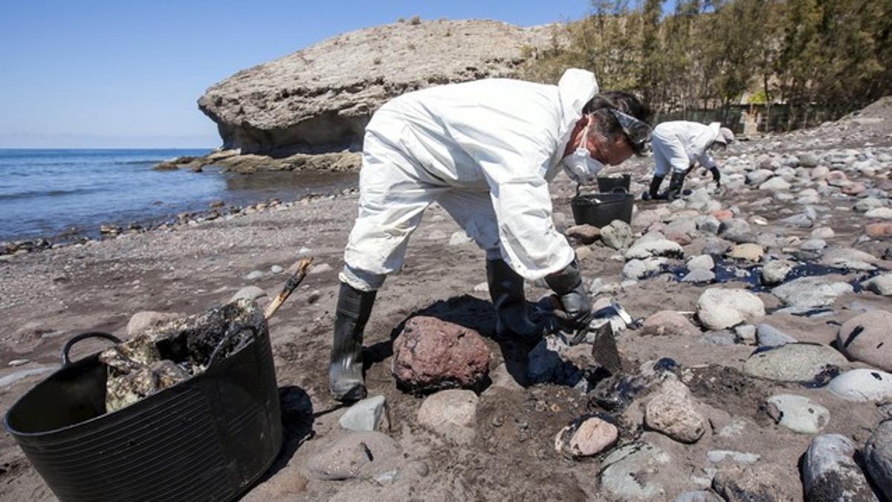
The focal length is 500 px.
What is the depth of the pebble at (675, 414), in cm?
186.7
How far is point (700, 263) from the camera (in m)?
3.693
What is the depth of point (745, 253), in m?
3.892
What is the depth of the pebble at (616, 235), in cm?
462.5
